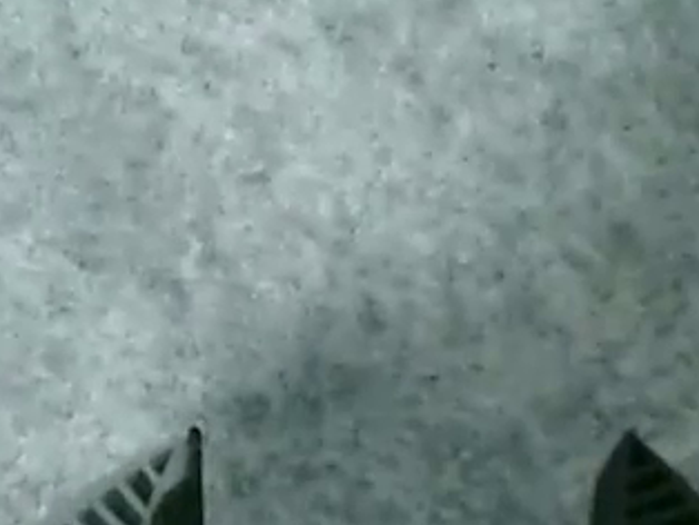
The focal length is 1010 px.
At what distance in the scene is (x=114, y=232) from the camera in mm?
138

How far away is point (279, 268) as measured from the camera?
0.140 meters

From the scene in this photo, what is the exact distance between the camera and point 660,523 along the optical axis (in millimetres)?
107

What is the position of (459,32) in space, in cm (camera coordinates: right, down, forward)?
(1.4, -3.0, 13.4)

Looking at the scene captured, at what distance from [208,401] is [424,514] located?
36 mm

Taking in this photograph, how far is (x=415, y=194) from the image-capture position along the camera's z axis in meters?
0.139

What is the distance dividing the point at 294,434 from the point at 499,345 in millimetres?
32

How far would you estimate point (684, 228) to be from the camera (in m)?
0.142

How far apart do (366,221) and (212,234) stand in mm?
21

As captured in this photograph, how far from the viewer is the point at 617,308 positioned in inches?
5.66

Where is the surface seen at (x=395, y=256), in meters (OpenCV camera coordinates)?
(0.006, -0.001, 0.140)

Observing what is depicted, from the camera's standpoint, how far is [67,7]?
0.429 feet

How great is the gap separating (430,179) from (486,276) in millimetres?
16

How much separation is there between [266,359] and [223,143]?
0.102ft

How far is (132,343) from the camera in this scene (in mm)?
141

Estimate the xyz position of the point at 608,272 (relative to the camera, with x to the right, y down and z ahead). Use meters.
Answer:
(0.036, 0.001, 0.143)

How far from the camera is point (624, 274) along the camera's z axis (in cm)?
14.3
